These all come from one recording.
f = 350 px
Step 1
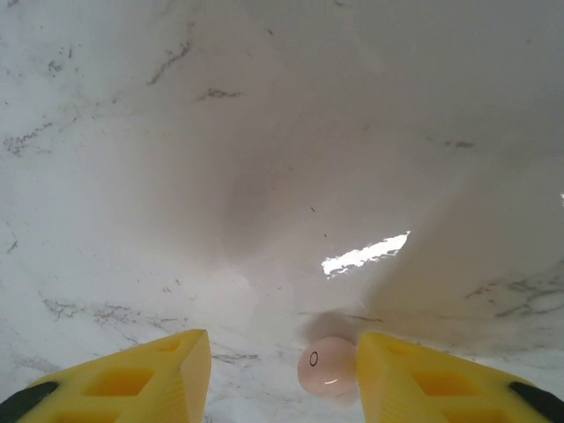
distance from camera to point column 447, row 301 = 0.084 m
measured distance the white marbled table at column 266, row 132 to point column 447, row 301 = 0.059 m
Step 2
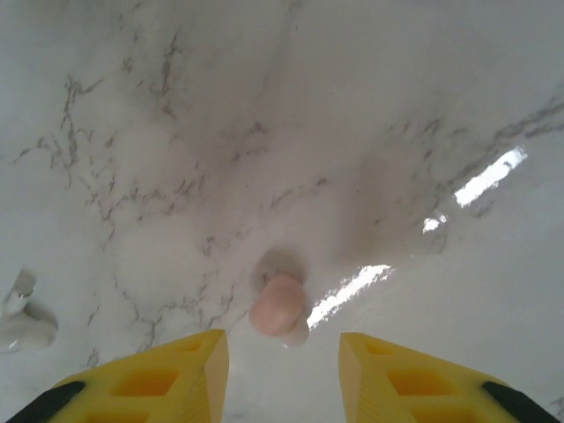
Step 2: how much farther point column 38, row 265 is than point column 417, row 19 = 0.056 m
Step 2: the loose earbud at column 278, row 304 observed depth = 0.107 m
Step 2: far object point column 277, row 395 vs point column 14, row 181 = point column 277, row 395
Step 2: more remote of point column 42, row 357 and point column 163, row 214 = point column 42, row 357
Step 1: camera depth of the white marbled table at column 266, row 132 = 0.079 m
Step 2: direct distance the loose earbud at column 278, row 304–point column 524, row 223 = 0.073 m
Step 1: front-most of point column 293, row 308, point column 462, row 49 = point column 462, row 49
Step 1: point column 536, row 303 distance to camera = 0.075 m
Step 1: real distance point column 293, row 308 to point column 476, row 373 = 0.052 m
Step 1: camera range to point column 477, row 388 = 0.063 m
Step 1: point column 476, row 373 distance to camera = 0.067 m
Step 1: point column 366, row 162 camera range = 0.073 m
